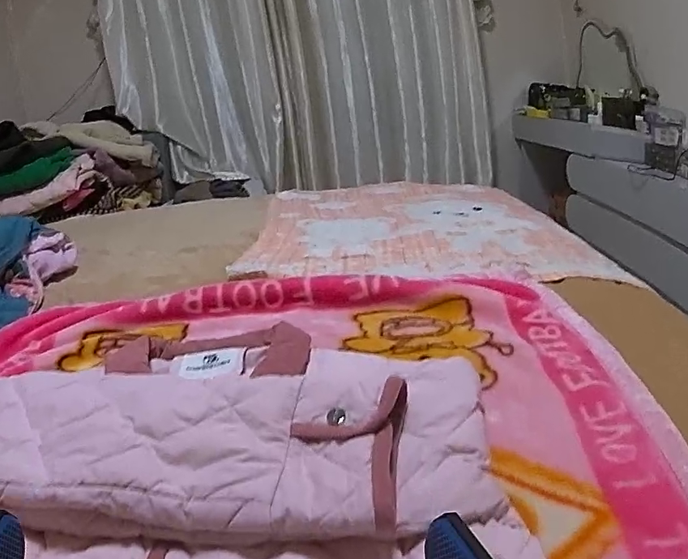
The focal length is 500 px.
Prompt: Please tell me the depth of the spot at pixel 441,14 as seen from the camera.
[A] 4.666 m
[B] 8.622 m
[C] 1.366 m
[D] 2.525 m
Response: D

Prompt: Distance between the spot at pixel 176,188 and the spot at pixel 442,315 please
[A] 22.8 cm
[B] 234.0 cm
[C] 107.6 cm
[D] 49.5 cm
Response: B

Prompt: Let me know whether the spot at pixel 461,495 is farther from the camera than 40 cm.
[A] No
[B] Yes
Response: A

